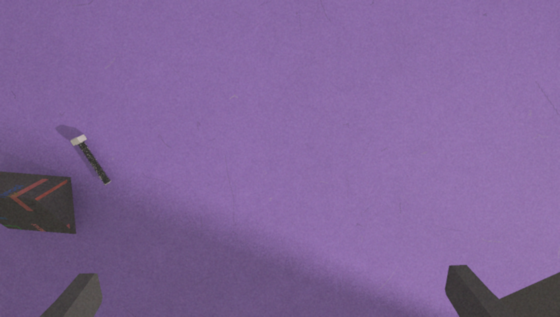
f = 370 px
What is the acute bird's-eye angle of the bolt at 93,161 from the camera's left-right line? About 63°
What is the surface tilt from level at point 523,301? About 90°
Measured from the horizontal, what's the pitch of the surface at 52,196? About 90°
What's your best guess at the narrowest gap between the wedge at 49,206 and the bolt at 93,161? About 0.017 m
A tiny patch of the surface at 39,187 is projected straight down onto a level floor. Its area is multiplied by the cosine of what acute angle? About 90°
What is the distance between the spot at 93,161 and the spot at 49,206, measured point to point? About 0.033 m
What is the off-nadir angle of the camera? About 17°
